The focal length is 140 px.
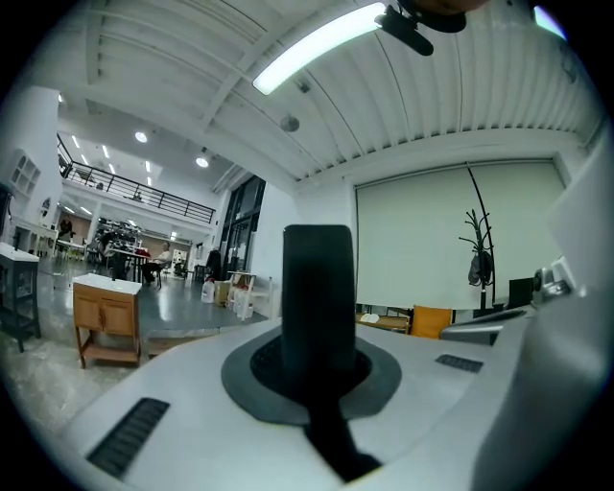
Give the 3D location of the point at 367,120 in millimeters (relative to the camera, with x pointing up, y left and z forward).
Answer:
(1576, -774, 1402)

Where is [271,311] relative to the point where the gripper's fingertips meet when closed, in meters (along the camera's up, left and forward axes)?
(-1.094, 0.604, 2.278)

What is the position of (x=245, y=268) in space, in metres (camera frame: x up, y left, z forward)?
(-0.655, 1.794, 4.076)

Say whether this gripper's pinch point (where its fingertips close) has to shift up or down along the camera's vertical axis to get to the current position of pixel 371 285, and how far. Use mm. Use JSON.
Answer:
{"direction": "down", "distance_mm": 489}

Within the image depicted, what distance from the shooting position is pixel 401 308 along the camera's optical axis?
1573 mm

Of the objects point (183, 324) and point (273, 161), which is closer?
point (183, 324)

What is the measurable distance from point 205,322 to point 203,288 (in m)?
1.352

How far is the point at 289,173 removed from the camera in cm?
264.4

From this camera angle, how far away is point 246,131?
1.675 meters

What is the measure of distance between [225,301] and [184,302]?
0.840 m

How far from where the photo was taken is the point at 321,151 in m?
2.036

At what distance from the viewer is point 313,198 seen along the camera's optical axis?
2.621 meters

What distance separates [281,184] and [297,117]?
4.088 ft

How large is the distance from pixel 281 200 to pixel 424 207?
2733 mm

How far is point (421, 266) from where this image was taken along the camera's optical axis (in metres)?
1.512

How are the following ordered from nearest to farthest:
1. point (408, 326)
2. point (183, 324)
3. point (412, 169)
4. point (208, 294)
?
1. point (408, 326)
2. point (183, 324)
3. point (412, 169)
4. point (208, 294)

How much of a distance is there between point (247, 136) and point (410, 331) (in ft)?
10.525

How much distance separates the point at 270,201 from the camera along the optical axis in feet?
11.549

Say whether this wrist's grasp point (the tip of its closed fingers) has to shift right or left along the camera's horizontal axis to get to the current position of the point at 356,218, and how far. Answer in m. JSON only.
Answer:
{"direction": "right", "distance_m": 0.784}

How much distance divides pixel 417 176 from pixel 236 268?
5076mm

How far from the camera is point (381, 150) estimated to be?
181.0 centimetres

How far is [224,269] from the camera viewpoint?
16.244 ft

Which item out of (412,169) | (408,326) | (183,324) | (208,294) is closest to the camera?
(408,326)

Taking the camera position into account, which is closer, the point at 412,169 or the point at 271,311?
the point at 412,169

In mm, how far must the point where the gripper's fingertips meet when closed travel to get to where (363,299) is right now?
2062

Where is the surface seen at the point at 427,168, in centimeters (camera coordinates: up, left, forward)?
(113.6, -177.1, 160.7)

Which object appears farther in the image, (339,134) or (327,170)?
(327,170)
